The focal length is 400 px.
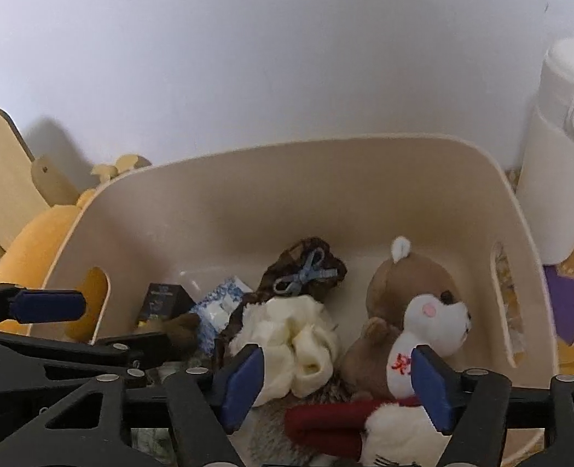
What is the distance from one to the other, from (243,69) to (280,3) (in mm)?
68

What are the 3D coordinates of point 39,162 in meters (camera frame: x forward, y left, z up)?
(0.357, 0.261, 0.075)

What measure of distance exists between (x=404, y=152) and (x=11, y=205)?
1.328 ft

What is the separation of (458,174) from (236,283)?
18.8 centimetres

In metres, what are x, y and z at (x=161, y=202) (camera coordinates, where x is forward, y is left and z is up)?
(0.304, 0.099, 0.024)

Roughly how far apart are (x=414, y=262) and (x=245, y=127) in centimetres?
20.7

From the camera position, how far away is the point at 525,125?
1.008 ft

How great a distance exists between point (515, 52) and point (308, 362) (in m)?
0.28

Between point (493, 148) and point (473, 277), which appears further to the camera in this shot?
point (493, 148)

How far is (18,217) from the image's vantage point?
378 millimetres

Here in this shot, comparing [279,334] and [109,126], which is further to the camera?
[109,126]

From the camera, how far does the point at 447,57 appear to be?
279 mm

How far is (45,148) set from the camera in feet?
1.34

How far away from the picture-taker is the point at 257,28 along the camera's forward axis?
29.0 centimetres

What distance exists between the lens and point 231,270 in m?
0.34

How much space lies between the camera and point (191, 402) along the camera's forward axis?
7.9cm

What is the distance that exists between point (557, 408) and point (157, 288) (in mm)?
307

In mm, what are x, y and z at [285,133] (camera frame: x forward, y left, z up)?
(362, 3, 92)

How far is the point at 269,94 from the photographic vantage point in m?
0.33

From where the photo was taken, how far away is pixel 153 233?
0.32m

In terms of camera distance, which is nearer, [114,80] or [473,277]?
[473,277]
